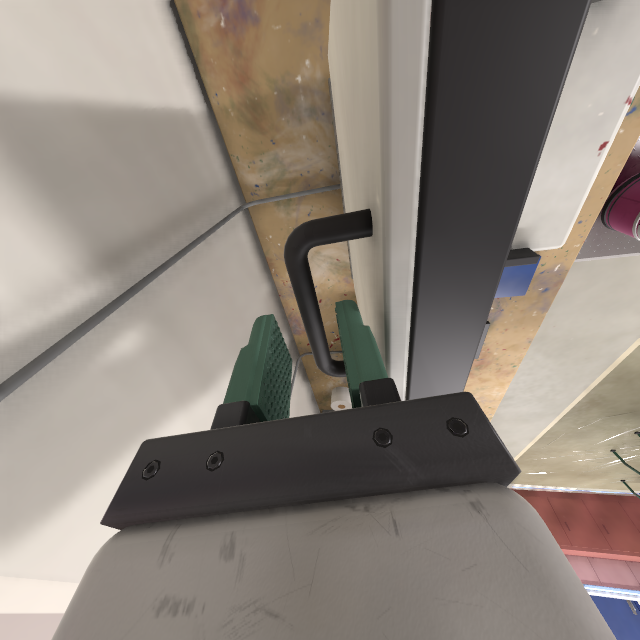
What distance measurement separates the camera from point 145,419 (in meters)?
0.254

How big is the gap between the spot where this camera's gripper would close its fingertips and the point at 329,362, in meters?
0.040

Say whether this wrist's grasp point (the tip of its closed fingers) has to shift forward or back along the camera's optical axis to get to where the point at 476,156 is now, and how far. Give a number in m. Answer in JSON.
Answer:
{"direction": "back", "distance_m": 0.065}

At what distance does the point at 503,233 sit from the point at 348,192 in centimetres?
18.0

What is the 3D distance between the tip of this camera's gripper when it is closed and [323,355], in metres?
0.030

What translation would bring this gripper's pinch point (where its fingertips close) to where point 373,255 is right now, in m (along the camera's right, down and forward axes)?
(0.030, -0.039, -0.018)

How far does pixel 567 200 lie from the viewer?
1.174 ft

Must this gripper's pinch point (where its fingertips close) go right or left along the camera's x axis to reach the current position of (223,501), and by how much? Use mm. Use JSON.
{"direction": "left", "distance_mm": 17}

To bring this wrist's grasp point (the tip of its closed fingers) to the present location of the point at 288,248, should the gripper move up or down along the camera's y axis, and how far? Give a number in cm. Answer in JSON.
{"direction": "up", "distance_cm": 4.2}

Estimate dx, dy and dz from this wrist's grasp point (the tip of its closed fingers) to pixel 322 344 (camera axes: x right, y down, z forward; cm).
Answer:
(0.6, 0.8, 1.9)

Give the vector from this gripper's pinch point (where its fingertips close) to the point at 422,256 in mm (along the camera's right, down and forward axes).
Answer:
(42, -31, -46)

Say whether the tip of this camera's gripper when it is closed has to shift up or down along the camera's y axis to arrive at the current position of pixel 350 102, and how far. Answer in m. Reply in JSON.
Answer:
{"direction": "up", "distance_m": 0.118}

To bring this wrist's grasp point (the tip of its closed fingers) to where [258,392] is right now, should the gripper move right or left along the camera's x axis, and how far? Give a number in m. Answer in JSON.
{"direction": "left", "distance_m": 0.017}

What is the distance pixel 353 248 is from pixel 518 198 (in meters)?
0.211

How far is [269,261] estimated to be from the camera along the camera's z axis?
57.7 centimetres

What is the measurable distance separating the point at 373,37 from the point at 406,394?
148 millimetres

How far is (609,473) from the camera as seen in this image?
116.30 inches

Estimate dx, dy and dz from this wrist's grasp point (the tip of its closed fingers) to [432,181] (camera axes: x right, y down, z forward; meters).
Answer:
(0.038, -0.049, -0.061)

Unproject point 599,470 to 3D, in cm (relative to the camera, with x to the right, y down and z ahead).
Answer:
(348.7, 187.8, 293.1)

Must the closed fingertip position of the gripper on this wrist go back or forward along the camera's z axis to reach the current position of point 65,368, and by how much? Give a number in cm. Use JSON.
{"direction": "forward", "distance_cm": 6.0}
